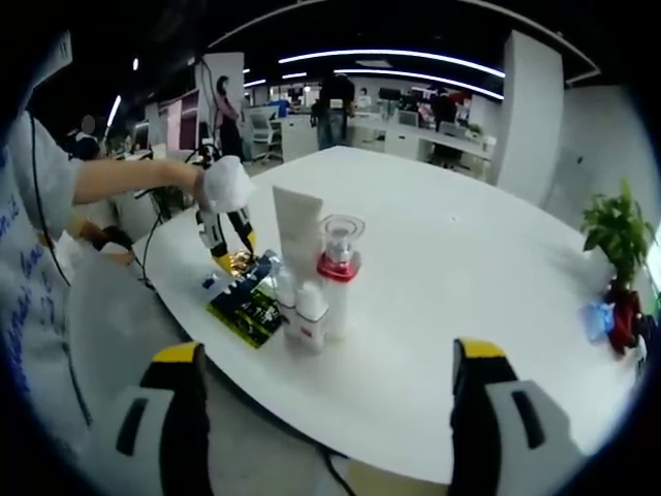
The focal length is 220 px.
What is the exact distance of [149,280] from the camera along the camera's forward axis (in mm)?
339

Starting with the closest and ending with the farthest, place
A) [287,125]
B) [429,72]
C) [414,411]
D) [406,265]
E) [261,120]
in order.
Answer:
1. [414,411]
2. [406,265]
3. [287,125]
4. [261,120]
5. [429,72]

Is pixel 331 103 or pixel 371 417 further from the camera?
pixel 331 103

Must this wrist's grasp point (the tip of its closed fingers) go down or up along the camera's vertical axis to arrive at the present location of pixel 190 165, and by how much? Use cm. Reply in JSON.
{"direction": "up", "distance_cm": 17.4}

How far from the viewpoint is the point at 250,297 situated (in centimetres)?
31.7

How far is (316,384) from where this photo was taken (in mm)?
218

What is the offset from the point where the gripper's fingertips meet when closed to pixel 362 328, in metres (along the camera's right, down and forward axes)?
(0.035, 0.057, 0.156)

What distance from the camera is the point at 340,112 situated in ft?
6.79

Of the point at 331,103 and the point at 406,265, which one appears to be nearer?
the point at 406,265

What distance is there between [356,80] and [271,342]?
603.4 centimetres

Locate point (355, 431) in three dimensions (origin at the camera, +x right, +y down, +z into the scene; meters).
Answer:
(0.029, 0.200, 0.170)

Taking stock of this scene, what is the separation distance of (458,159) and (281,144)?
272.1 centimetres

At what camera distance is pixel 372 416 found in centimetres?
18.3

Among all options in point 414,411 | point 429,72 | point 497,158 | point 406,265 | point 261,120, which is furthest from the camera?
point 429,72

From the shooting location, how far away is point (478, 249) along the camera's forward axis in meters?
0.43

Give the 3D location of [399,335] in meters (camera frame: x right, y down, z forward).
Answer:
(0.097, 0.123, 0.271)

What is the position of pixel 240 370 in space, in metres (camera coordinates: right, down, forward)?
(-0.111, 0.156, 0.224)

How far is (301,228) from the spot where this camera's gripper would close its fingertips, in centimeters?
11.1

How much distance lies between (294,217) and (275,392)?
20.0 cm

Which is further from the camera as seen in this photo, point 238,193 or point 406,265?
point 406,265

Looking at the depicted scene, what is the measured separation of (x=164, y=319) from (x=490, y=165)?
10.584 ft

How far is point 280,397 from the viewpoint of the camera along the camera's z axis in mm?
202

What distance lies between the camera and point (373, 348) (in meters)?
0.26

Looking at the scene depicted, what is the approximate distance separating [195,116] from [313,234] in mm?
636

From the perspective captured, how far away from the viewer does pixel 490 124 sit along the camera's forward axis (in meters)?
3.42

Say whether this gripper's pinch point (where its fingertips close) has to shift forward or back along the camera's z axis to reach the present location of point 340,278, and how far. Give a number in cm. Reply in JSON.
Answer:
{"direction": "forward", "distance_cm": 6.9}

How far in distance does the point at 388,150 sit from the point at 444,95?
2.29m
